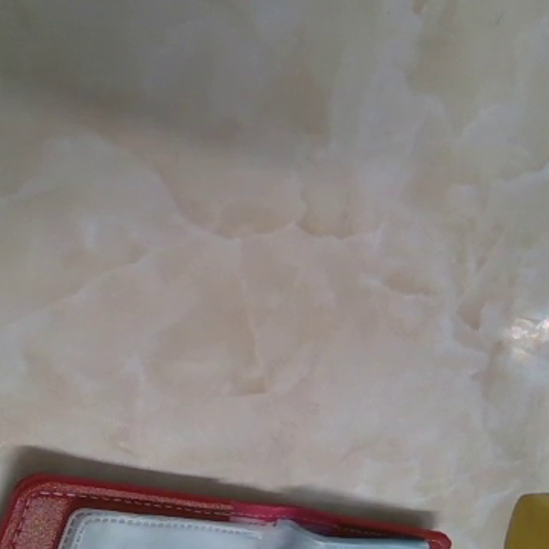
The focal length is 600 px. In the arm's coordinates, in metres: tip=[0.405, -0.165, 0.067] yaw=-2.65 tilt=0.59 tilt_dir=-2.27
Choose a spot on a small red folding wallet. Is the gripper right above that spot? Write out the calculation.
Small red folding wallet: at (17, 539)
Where the gripper would land: (90, 405)
Error right in the image ~ -0.020 m
Error up in the image ~ -0.027 m
Image right, in the arm's axes = (cos(yaw), sin(yaw)) = (cos(-2.65), sin(-2.65)) = (-0.882, -0.472)
Image up, in the arm's axes = (-sin(yaw), cos(yaw)) = (0.472, -0.882)
Move = error right * image right + error up * image up = -0.020 * (-0.882, -0.472) + (-0.027) * (0.472, -0.882) = (0.005, 0.033) m
Goal = tip + move = (0.405, -0.165) + (0.005, 0.033) = (0.410, -0.132) m
Length of the move = sqrt(0.005**2 + 0.033**2) = 0.033 m
Lined up (within 0.02 m)? 0.033 >= 0.02, so no
